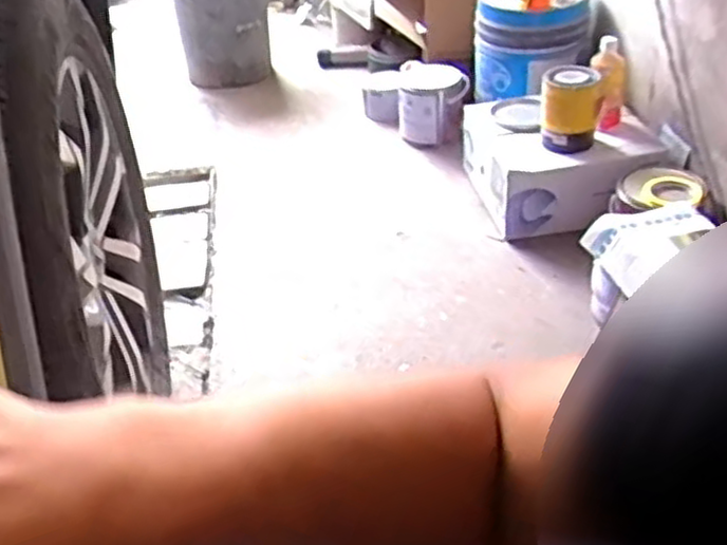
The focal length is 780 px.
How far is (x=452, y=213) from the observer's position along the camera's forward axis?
1.728m

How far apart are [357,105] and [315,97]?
184 mm

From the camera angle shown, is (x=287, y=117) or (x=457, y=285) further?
(x=287, y=117)

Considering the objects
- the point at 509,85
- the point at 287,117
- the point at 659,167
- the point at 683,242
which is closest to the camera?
the point at 683,242

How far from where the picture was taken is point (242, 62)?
227.2 cm

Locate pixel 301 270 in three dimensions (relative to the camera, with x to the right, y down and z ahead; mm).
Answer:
(-120, -3, 1510)

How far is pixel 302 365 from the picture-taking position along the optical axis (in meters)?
1.286

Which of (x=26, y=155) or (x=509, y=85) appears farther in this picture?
(x=509, y=85)

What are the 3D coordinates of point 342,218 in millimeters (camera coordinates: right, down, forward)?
(-45, -120, 1708)

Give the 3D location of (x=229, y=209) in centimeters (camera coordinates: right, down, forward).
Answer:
(-30.7, -14.4, 178.4)

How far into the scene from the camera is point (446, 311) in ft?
4.549

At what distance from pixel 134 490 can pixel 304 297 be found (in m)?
1.176

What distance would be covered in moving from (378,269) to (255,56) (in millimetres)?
1077

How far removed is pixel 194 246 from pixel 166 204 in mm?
197

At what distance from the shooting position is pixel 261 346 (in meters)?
1.338

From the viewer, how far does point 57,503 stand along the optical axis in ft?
0.699

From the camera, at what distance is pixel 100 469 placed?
22.6 centimetres

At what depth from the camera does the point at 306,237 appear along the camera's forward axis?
1.647 m

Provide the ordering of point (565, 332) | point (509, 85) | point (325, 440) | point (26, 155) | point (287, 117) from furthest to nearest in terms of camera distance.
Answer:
point (287, 117), point (509, 85), point (565, 332), point (26, 155), point (325, 440)

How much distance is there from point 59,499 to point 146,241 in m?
1.141

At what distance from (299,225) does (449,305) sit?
0.457 m

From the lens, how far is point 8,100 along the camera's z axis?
70.5 cm

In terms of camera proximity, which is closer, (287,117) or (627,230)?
(627,230)
